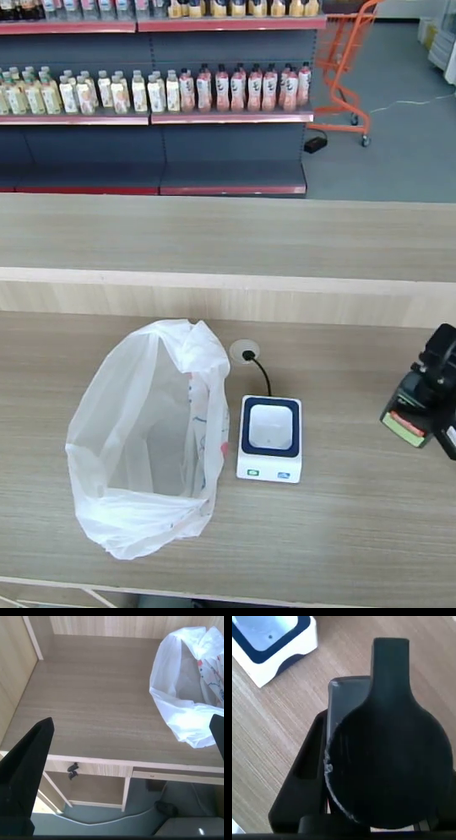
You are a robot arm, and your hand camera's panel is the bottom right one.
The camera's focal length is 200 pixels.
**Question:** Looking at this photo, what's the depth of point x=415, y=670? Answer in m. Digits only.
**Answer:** 0.323

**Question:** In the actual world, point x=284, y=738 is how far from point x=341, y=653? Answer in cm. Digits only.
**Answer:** 15.3

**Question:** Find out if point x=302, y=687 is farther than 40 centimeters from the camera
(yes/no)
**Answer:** No

